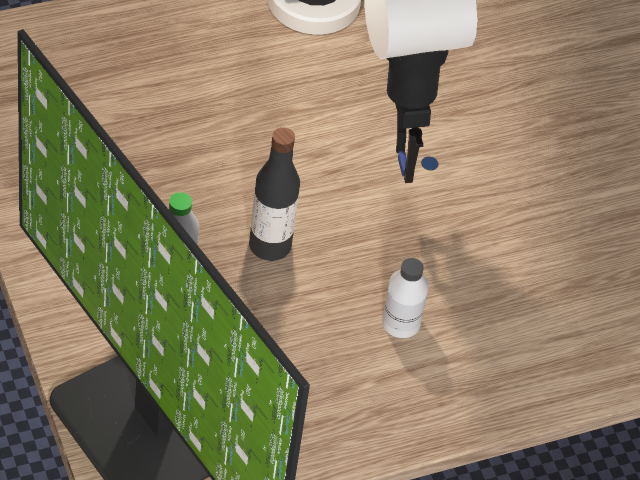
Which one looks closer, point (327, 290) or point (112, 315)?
point (112, 315)

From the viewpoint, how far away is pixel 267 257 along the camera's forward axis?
129.38 inches

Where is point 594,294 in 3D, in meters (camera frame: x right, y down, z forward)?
(0.383, 0.076, 3.308)

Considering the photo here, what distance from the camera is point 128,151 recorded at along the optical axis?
133.49 inches

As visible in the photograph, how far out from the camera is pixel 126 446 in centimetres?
306.9

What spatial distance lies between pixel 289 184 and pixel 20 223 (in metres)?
0.363

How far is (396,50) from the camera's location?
3.005 meters

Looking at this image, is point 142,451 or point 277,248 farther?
point 277,248

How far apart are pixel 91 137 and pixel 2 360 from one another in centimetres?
138.5

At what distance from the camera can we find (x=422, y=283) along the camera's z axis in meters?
3.163

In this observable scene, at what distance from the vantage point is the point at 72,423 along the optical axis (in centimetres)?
308.3

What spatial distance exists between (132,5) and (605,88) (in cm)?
72.2

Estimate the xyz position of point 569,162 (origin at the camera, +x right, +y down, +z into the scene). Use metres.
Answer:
(0.364, -0.113, 3.456)

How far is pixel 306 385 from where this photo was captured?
258.6 centimetres

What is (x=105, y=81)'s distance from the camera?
3.469 m

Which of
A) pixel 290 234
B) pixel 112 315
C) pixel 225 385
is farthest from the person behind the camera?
pixel 290 234

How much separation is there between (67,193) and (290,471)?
491 mm
